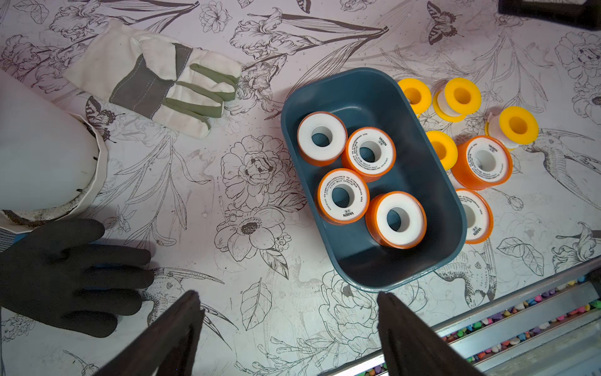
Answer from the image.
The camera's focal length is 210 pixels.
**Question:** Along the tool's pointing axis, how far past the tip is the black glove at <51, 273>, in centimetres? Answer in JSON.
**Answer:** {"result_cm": 11.5}

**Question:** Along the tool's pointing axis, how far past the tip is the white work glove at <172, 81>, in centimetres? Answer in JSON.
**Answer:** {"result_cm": 31.1}

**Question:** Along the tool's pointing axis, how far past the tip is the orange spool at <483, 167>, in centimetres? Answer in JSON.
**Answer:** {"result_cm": 23.6}

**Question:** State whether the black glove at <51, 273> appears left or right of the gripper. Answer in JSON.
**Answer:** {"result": "left"}

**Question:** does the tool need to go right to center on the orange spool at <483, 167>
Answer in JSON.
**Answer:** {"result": true}

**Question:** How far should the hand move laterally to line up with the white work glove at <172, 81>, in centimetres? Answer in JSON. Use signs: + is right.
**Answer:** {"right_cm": -19.0}

